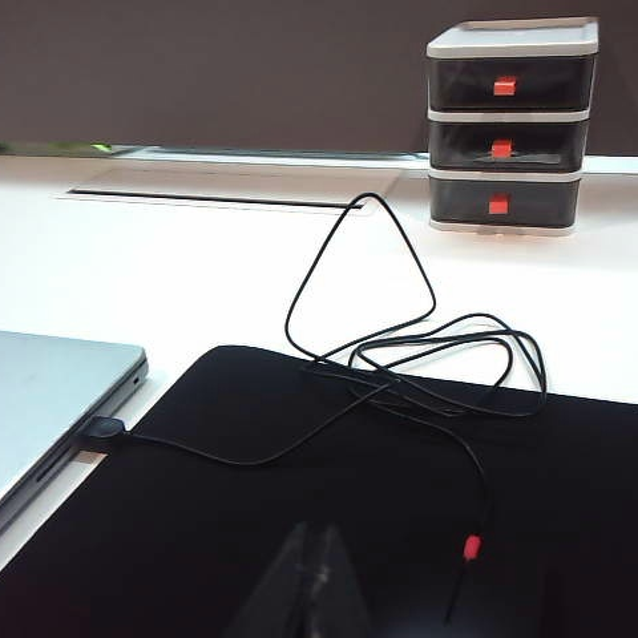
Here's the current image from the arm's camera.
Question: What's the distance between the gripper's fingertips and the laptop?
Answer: 31.8 cm.

